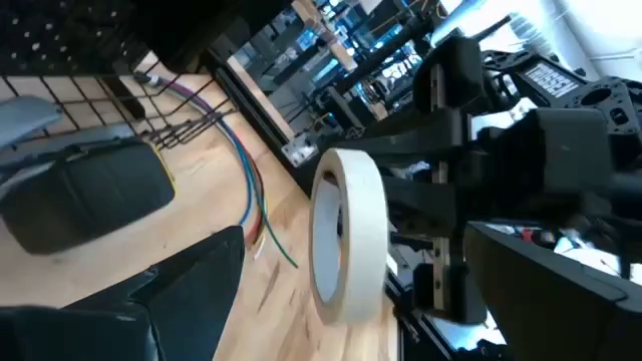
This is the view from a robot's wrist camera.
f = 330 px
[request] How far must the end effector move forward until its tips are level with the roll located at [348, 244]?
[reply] I'd say 3 cm.
